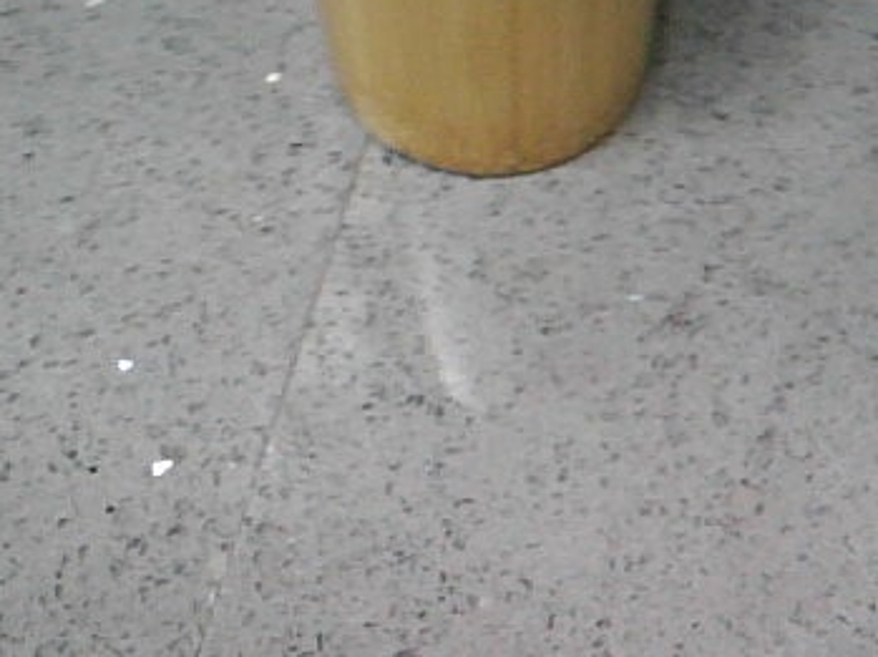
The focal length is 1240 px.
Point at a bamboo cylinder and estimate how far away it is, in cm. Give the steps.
Pixel: (486, 46)
Edges: (333, 54), (645, 54)
Size in pixels = 645 - 333 = 312 px
True size ≈ 7.3 cm
Distance = focal length × true size / size in pixels = 1240 × 7.3 / 312 = 29.0 cm
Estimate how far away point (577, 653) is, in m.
0.259
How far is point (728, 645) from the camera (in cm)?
26.1
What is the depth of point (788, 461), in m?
0.278
